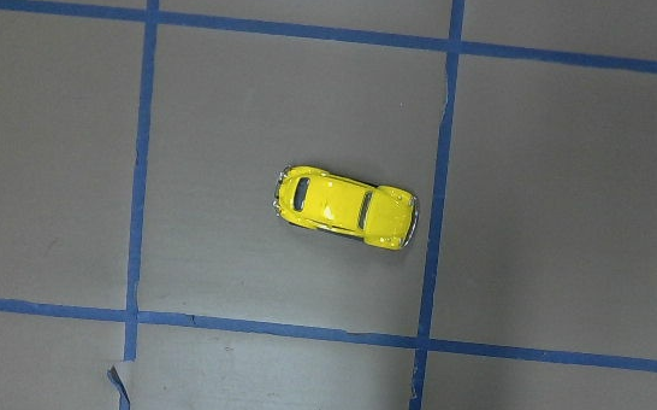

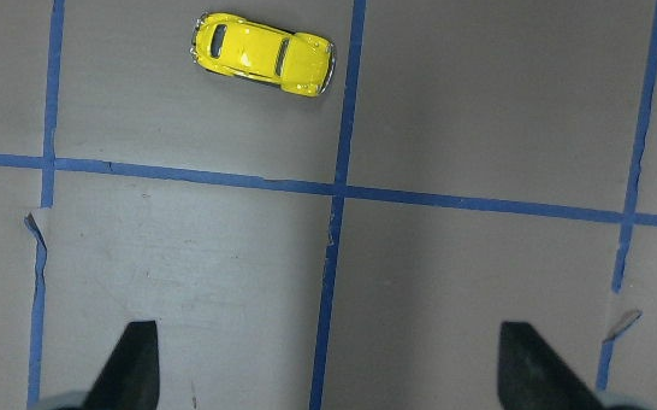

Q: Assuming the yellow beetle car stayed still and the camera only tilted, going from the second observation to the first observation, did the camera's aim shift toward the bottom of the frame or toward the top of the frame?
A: toward the top of the frame
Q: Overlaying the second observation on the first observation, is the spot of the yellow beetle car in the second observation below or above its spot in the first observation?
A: above
